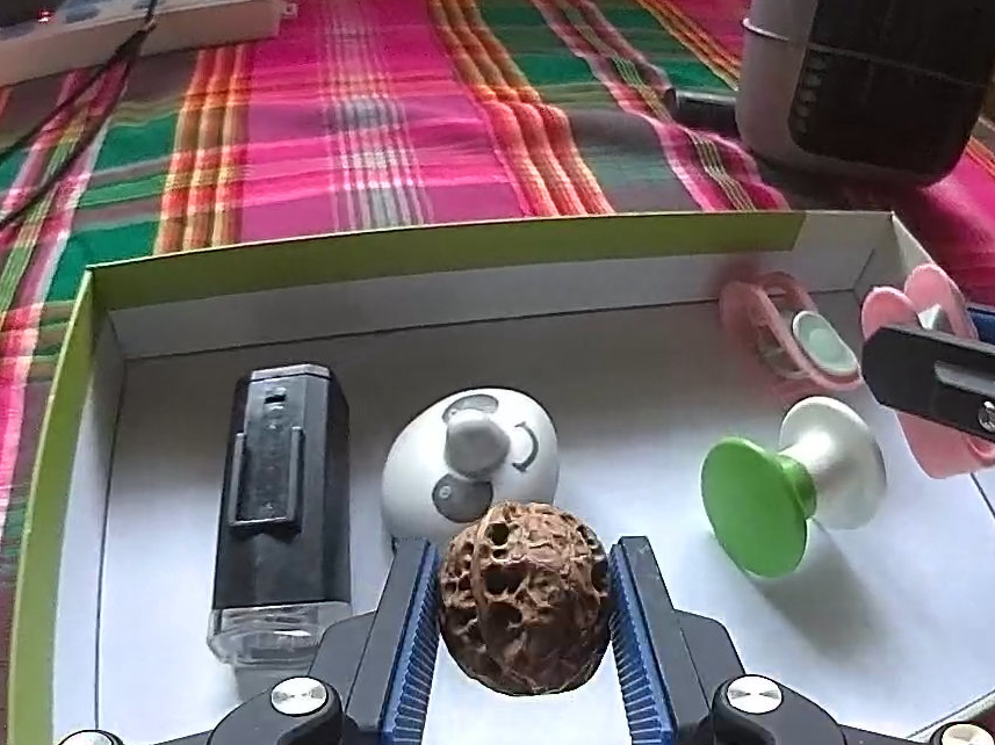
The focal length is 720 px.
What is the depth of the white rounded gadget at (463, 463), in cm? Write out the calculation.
Physical span ≈ 4.0 cm
Edge pixels: (382, 498), (552, 426)
Span in pixels = sqrt((552 - 382)^2 + (498 - 426)^2) = 185 px
Distance = focal length * physical span / span in pixels = 720 * 4.0 / 185 = 15.6 cm
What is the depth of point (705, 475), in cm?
16.1
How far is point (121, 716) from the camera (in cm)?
11.8
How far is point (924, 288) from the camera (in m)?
0.15
